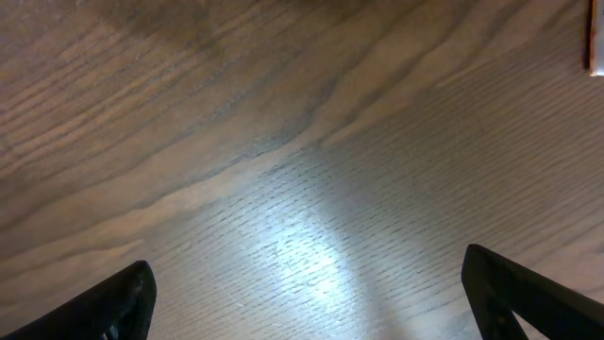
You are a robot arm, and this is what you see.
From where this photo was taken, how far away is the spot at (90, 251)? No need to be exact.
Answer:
approx. 208 mm
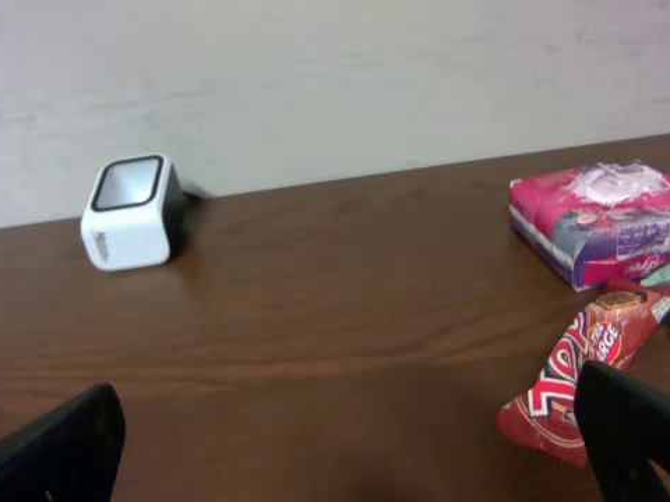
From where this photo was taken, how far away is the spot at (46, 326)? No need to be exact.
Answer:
approx. 419 mm
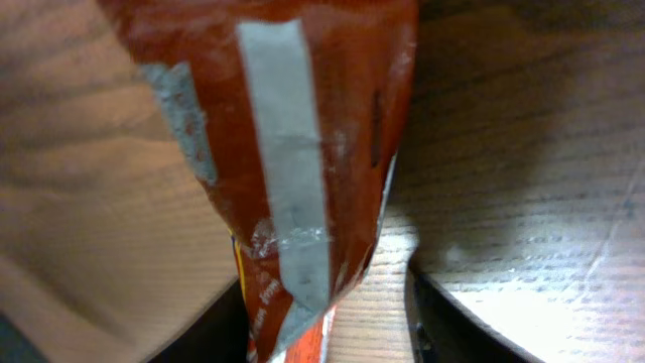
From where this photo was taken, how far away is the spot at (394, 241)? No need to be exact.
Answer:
approx. 94 mm
